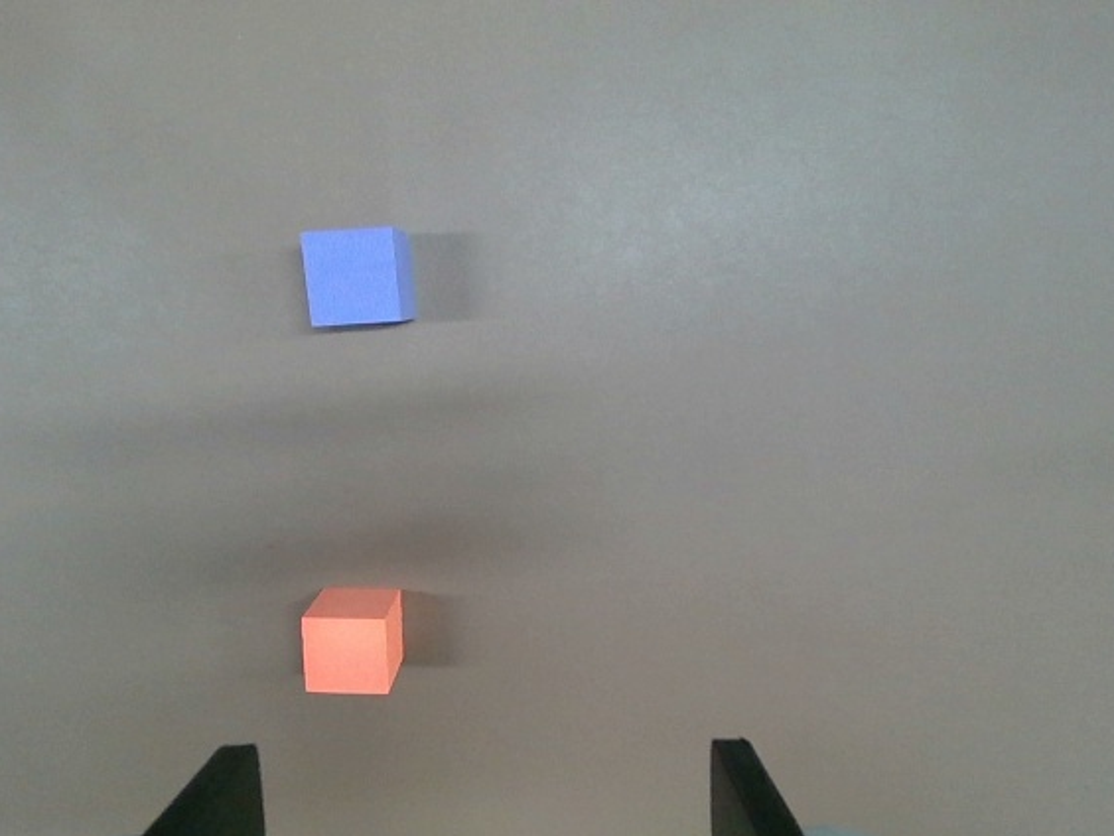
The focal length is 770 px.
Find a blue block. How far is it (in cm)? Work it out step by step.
Pixel: (359, 271)
Opposite edges: (356, 230), (361, 325)
Span in the image = √((361 - 356)² + (325 - 230)²) = 95 px
Actual span ≈ 6.0 cm
Distance from the camera = focal length · actual span / span in the image = 770 · 6.0 / 95 = 48.6 cm
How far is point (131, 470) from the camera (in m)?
0.587
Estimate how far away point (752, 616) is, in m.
0.606
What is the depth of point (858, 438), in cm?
56.8
